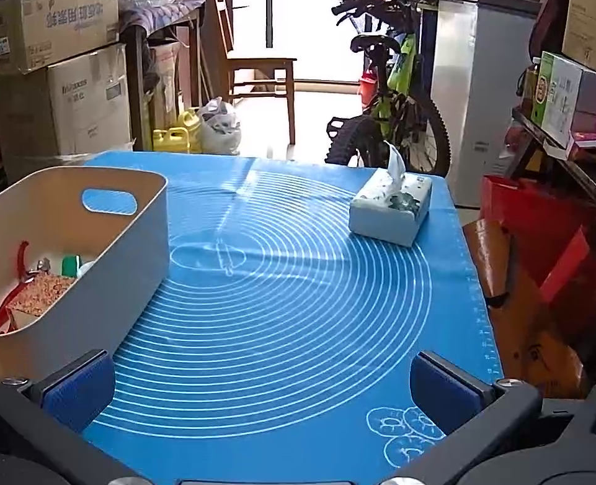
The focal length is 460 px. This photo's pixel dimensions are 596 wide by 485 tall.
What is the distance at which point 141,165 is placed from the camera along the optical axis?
0.841 m

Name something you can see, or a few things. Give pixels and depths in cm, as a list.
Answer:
- blue mat (290,310): 49.4 cm
- beige bin (123,284): 40.6 cm
- bicycle (386,104): 121.7 cm
- tissue box (389,209): 59.5 cm

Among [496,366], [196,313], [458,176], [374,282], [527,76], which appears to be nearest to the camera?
[496,366]

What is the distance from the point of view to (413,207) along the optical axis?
59.9cm

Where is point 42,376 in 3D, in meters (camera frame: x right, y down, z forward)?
(-0.192, 0.101, 0.301)

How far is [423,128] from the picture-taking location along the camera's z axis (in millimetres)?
1699

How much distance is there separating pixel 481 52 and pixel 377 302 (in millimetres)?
1295

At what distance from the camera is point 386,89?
118.9 cm

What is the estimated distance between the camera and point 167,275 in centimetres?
53.9

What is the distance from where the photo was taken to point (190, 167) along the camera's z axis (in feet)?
2.700

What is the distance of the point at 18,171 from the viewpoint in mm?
1178

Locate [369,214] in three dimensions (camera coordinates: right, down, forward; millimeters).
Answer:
(95, -37, 612)

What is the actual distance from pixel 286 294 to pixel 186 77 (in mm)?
1814

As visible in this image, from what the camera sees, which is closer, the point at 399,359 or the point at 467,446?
the point at 467,446

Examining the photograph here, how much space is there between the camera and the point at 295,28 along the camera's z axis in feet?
10.456

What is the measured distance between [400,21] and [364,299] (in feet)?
4.224

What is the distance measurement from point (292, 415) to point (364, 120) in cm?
79.0

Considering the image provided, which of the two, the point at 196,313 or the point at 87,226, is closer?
the point at 196,313
